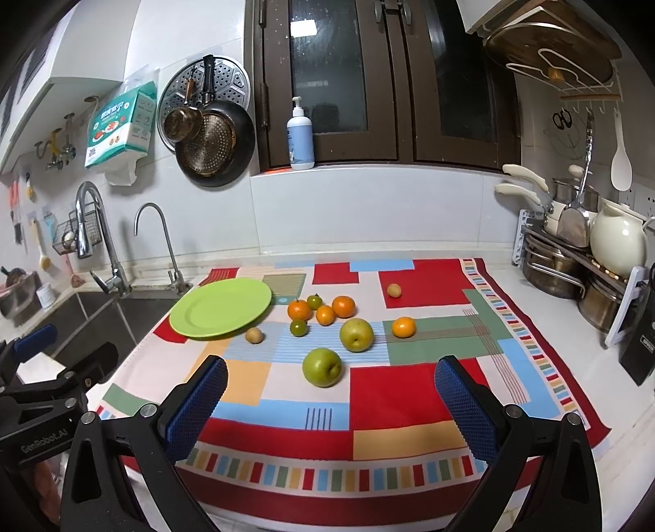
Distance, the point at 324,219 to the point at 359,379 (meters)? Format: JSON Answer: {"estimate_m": 0.414}
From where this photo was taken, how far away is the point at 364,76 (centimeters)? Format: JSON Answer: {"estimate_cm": 49.3}
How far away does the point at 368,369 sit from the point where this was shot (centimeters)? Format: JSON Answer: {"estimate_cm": 33.1}
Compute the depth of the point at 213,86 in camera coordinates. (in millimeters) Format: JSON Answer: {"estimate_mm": 445}
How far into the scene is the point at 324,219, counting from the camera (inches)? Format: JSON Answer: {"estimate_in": 24.1}
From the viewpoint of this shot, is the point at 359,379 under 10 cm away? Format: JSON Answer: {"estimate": false}
